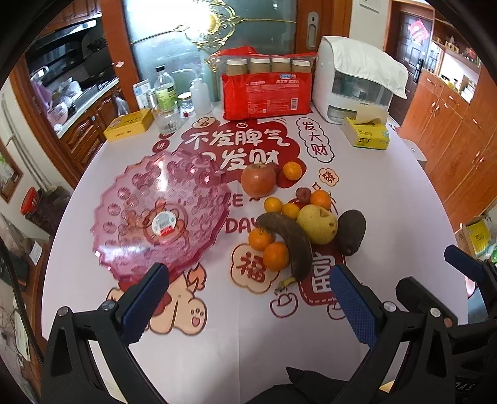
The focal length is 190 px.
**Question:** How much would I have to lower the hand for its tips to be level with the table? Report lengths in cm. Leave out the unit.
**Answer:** 17.9

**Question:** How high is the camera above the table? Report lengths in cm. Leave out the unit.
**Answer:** 30.7

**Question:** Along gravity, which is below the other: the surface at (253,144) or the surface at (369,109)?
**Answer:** surface at (253,144)

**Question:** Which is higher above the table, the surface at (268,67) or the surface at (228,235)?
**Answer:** surface at (268,67)

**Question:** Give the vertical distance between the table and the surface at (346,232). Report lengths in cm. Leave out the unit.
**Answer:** 4.1

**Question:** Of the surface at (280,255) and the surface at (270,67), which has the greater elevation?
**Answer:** surface at (270,67)

